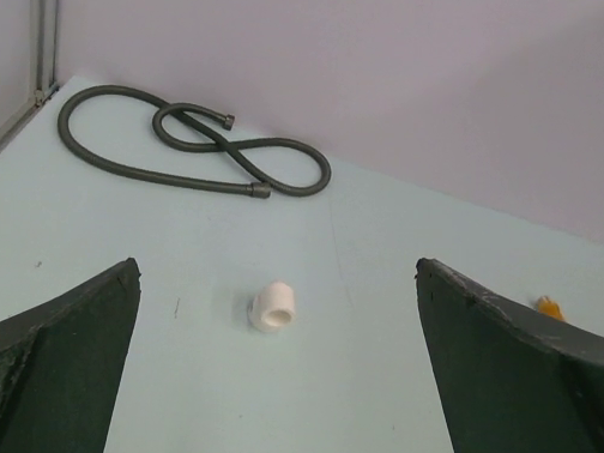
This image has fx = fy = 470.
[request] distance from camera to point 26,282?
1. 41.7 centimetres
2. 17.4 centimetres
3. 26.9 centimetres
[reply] 1
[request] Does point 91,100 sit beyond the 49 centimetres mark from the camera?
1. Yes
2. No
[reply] 1
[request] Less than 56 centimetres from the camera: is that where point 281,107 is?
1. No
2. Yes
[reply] 1
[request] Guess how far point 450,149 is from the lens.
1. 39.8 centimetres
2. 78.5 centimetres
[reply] 2
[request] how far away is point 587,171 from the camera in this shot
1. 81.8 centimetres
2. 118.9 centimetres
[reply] 1
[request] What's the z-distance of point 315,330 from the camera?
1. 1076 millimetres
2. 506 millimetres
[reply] 2
